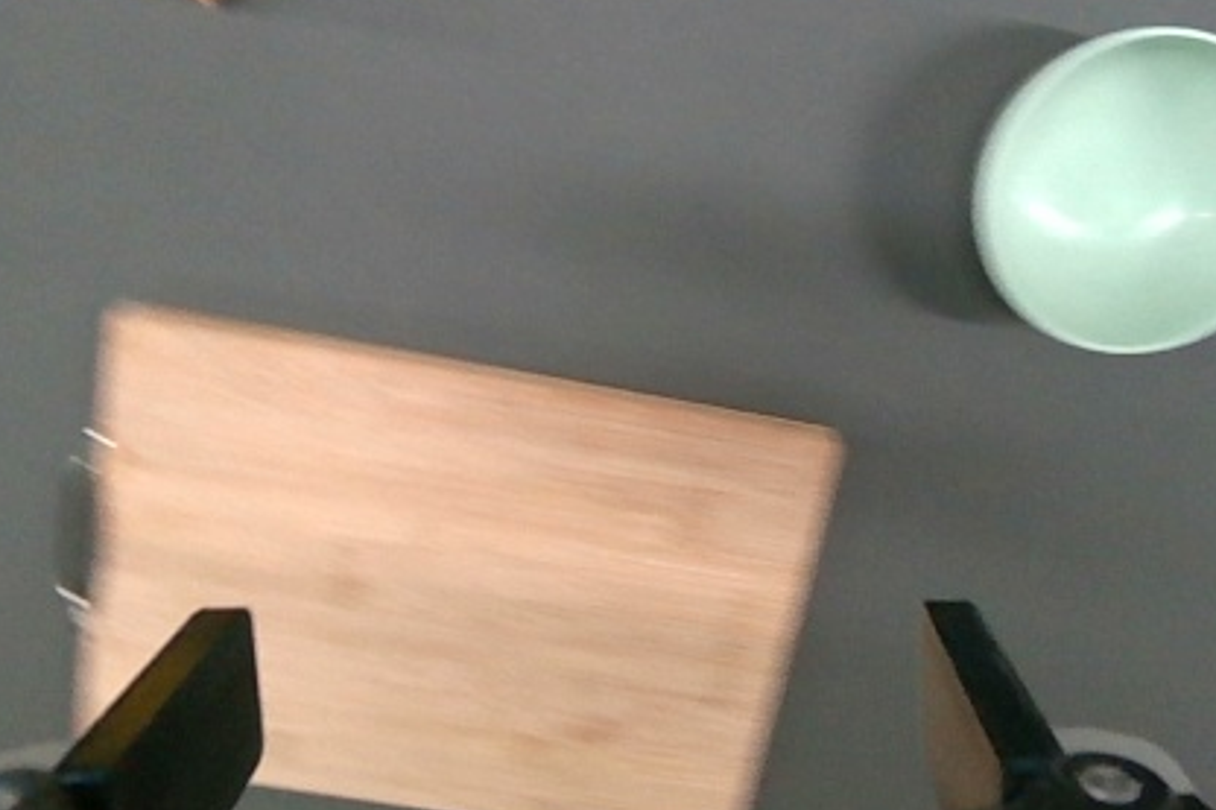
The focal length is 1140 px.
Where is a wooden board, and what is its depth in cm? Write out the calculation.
Pixel: (527, 586)
Opposite edges: (99, 526), (790, 648)
Size in pixels = √((790 − 99)² + (648 − 526)²) = 702 px
Actual size ≈ 33.4 cm
Depth = focal length × actual size ÷ size in pixels = 1140 × 33.4 ÷ 702 = 54.2 cm
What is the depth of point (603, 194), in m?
0.502
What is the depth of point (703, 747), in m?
0.567
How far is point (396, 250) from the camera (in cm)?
50.6
